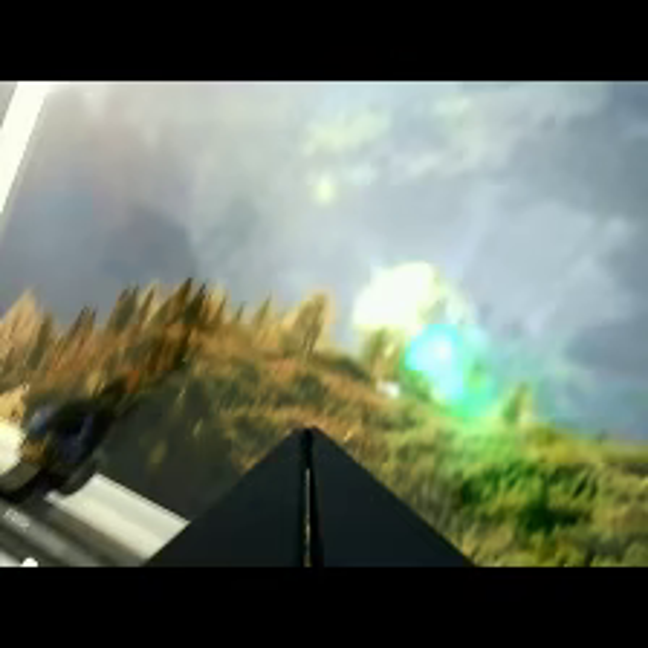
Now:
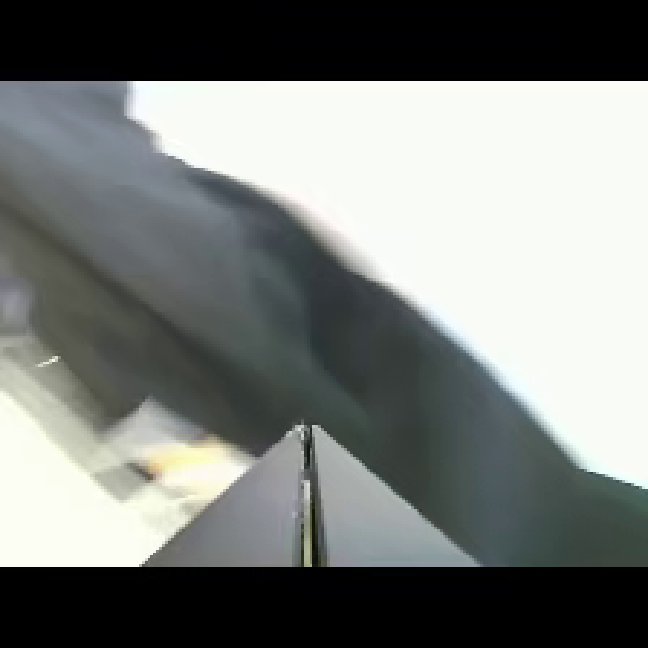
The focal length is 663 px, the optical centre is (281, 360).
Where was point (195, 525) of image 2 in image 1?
on the gripper
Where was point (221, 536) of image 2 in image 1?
on the gripper
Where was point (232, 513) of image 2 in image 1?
on the gripper
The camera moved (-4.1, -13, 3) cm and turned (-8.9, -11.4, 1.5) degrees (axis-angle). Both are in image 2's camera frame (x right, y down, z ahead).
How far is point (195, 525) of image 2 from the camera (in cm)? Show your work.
Match in image 1: it moves with the camera, so can't triangulate
Depth ≈ 11.3 cm
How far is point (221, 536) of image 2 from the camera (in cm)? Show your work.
Match in image 1: it moves with the camera, so can't triangulate
Depth ≈ 10.8 cm
